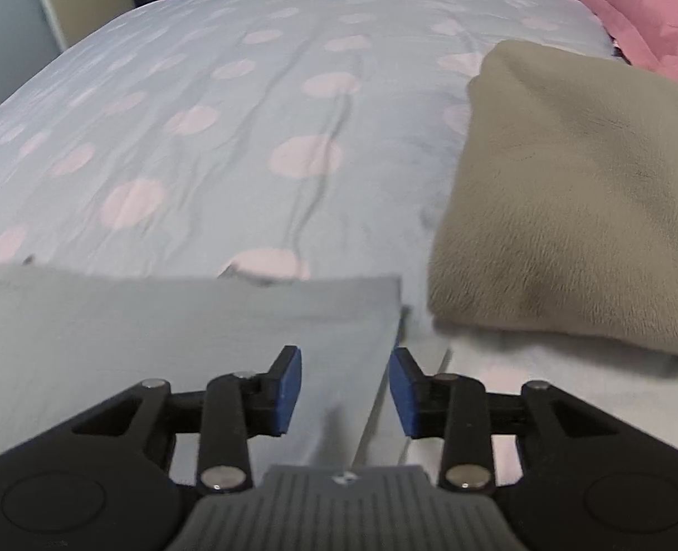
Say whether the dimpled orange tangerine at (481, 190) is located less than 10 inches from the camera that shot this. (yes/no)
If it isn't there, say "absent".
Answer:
absent
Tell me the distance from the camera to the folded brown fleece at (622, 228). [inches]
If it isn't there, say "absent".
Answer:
About 7.2 inches.
